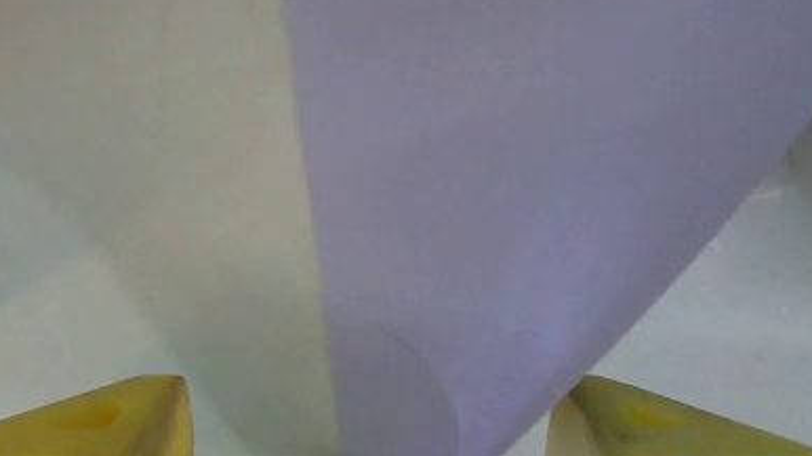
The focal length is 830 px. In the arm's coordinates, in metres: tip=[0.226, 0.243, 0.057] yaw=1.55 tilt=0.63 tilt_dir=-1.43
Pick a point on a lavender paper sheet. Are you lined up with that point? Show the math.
Lavender paper sheet: at (571, 11)
Going straight down, the gripper lands at: (547, 215)
Gap right in the picture: about -0.001 m
Gap up in the picture: about 0.033 m
Picture right, in the arm's axes = (cos(yaw), sin(yaw)) = (cos(1.55), sin(1.55)) = (0.021, 1.000)
Picture up, in the arm's axes = (-sin(yaw), cos(yaw)) = (-1.000, 0.021)
Move = gap right * picture right + gap up * picture up = -0.001 * (0.021, 1.000) + 0.033 * (-1.000, 0.021) = (-0.033, 0.000) m
Goal = tip + move = (0.226, 0.243) + (-0.033, 0.000) = (0.193, 0.243) m
Length of the move = sqrt((-0.033)^2 + 0.000^2) = 0.033 m
Lined up (within 0.02 m)? 0.033 >= 0.02, so no
